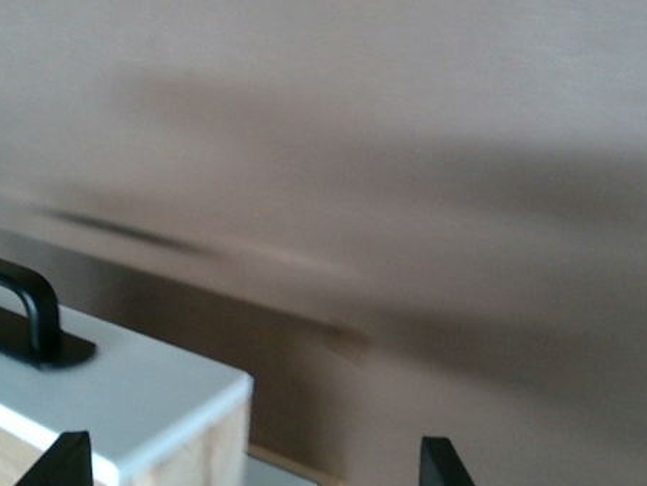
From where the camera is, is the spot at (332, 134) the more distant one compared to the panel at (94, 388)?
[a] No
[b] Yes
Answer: b
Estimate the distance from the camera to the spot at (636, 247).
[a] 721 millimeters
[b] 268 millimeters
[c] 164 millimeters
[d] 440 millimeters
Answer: b
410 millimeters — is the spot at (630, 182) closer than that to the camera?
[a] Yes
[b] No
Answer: a
